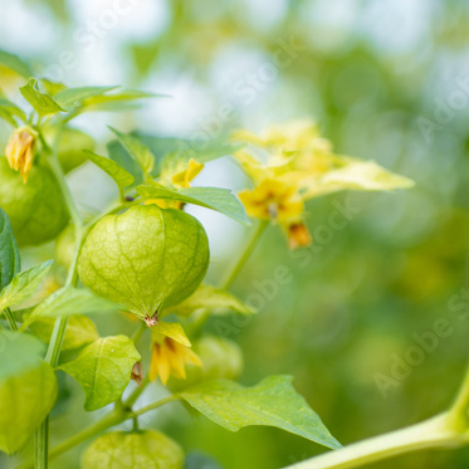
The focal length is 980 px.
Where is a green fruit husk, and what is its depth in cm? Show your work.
Pixel: (145, 258)
Opposite edges: (78, 267), (209, 249)
Span in the image = sqrt((209 - 78)^2 + (267 - 249)^2) = 132 px
Physical span: about 3.1 cm
Distance from the camera = focal length * physical span / span in the image = 980 * 3.1 / 132 = 23.0 cm
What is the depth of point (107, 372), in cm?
21.9
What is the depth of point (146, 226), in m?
0.226
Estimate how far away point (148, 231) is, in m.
0.226
